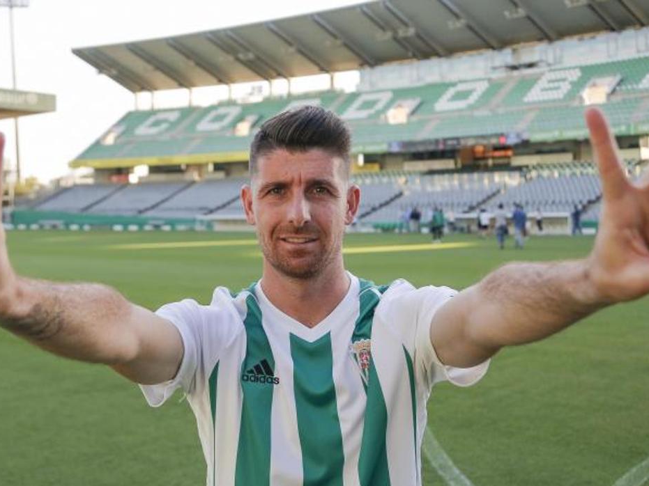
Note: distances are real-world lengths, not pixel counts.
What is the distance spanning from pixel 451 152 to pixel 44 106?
30169 mm

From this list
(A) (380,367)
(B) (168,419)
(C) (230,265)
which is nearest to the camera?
(A) (380,367)

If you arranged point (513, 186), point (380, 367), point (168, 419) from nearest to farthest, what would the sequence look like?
point (380, 367), point (168, 419), point (513, 186)

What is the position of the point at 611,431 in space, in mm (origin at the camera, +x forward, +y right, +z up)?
(5856, 2057, -1355)

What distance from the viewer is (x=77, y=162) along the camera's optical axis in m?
63.7

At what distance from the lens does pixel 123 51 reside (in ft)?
191

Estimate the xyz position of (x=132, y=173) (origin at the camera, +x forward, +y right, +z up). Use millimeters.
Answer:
(64563, -15499, 5665)

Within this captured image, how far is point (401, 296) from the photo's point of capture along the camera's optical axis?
9.41 ft

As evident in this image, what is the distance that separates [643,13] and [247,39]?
24.1m

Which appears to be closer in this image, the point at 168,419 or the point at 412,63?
the point at 168,419

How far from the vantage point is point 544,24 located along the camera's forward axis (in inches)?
1782

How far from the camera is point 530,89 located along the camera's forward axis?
4779cm

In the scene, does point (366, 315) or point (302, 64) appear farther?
point (302, 64)

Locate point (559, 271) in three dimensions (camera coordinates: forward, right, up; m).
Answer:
(2.27, 0.66, -0.08)

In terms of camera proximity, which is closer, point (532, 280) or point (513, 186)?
point (532, 280)

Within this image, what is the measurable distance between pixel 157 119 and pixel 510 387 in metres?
59.8

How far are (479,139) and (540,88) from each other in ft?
18.1

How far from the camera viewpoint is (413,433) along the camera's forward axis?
9.06 ft

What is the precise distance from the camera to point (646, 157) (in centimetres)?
4093

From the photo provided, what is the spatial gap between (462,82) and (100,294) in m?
50.4

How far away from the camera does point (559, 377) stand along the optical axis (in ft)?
25.3

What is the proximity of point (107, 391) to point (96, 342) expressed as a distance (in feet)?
16.8

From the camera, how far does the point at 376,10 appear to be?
4710 centimetres
